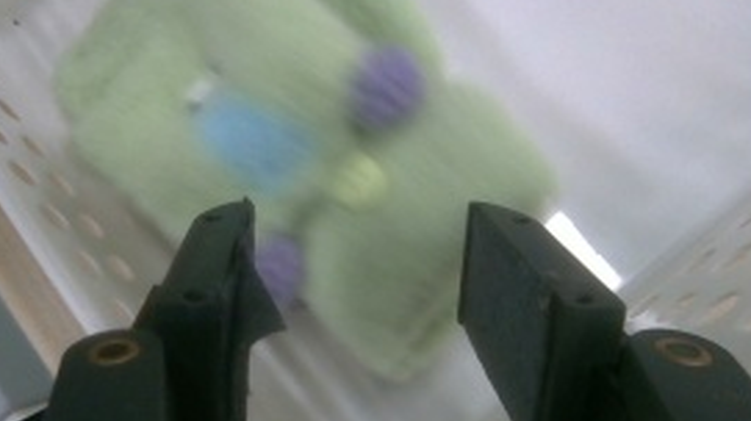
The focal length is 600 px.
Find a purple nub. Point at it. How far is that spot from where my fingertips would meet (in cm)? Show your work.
Where the fingertips would meet: at (351, 242), depth ≈ 11.2 cm
Purple nub: at (389, 81), depth ≈ 10.0 cm
Forward = object depth − fingertip depth = 10.0 − 11.2 = -1.2 cm
Right of the fingertips ≈ 0.5 cm
Down from the fingertips ≈ -2.7 cm
Distance = √(forward² + right² + down²) = √((-1.2)² + 0.5² + (-2.7)²) = 3.0 cm
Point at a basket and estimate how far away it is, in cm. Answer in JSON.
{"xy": [666, 6], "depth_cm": 16.4}
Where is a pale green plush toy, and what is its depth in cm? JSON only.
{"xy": [253, 84], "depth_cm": 11.9}
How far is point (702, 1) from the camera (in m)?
0.16
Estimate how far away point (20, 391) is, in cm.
9.6
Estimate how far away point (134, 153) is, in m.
0.12
